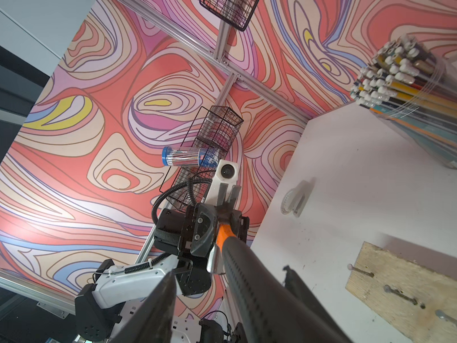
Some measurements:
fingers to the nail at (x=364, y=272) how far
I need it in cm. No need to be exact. I'd put it at 28 cm.
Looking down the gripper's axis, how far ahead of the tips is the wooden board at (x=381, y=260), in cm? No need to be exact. 14 cm in the pointing direction.
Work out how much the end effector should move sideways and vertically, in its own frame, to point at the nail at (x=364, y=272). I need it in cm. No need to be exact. To center the nail at (x=364, y=272) on the tool axis, the gripper moves 19 cm to the right and 16 cm down.
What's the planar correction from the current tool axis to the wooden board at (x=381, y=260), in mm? You'd move 221 mm to the right and 150 mm down.
